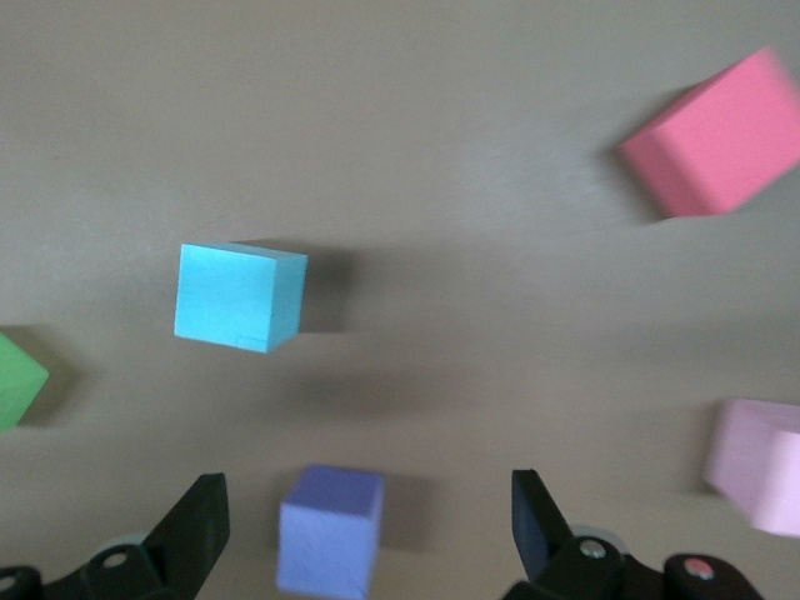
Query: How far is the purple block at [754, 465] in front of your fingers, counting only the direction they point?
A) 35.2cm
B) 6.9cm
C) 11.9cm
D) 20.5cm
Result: C)
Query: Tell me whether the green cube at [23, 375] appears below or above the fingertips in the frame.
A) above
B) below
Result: A)
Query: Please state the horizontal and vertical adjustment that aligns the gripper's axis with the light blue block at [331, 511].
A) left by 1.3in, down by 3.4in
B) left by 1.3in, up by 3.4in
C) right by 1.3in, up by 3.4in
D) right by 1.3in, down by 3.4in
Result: A)
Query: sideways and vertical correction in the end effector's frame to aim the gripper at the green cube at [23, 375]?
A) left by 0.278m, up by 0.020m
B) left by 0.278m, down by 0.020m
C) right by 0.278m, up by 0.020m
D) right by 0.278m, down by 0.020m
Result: B)
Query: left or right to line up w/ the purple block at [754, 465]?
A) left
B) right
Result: B)
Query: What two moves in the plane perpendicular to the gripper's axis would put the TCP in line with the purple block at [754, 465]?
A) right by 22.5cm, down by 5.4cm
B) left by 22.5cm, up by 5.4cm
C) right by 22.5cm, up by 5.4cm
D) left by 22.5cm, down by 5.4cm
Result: A)
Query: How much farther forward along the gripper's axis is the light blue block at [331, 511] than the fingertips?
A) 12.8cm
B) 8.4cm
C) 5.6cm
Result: A)
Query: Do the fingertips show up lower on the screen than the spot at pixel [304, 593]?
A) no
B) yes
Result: A)
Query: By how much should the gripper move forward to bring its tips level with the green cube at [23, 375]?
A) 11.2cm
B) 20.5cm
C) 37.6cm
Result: B)
